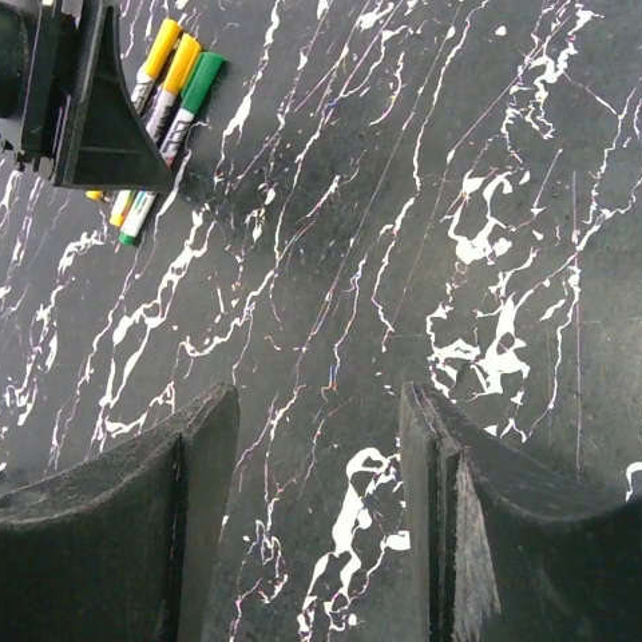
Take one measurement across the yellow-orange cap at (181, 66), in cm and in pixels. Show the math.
Real size ≈ 3.9 cm
Edge pixels: (171, 92), (193, 38)
Apparent size = √((193 - 171)² + (92 - 38)²) = 58 px
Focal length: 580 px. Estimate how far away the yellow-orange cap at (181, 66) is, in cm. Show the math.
Distance = focal length × real size / apparent size = 580 × 3.9 / 58 = 39.0 cm
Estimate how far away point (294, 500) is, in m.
0.281
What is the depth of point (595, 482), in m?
0.206
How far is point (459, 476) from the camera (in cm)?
8.6
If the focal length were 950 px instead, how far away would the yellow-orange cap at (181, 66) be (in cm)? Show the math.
Distance = focal length × real size / apparent size = 950 × 3.9 / 58 = 63.9 cm
